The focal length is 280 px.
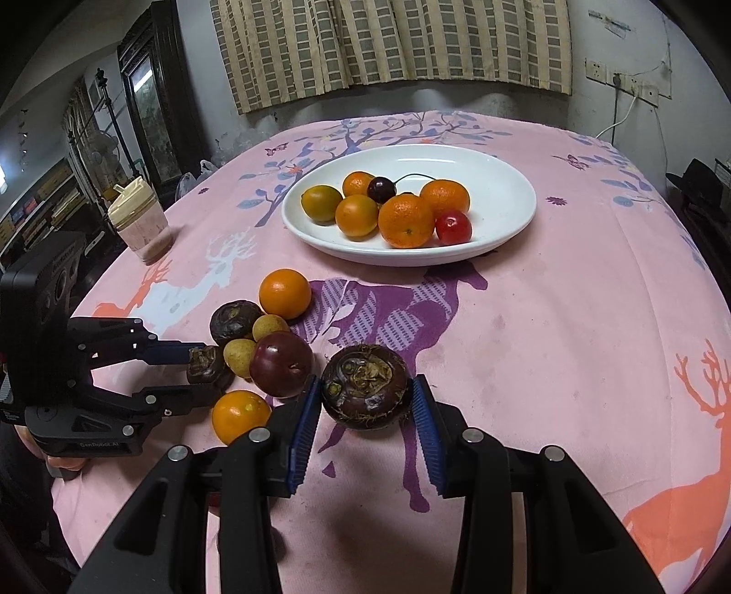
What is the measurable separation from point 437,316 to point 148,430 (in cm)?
19.4

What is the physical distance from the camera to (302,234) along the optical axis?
0.210 metres

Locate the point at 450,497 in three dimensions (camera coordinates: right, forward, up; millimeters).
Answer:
(24, 65, -53)

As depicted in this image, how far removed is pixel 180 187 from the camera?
3.365 ft

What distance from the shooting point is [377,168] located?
335 mm

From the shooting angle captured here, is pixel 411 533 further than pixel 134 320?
No

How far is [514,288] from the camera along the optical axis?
18.2 centimetres

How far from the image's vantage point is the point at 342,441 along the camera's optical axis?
139mm

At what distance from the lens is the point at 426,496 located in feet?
0.364

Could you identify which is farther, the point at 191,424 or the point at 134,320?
the point at 134,320

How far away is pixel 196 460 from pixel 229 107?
1.669 meters

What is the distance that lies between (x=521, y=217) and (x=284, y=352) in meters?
0.205

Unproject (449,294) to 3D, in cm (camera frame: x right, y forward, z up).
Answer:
(5.7, 19.0, 1.2)

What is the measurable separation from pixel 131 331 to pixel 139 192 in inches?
9.80

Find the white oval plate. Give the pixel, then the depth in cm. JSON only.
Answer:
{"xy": [512, 201], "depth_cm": 23.6}

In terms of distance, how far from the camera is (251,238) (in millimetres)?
296

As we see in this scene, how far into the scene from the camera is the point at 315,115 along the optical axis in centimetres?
102.1

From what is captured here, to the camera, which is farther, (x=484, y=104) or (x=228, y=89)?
(x=228, y=89)
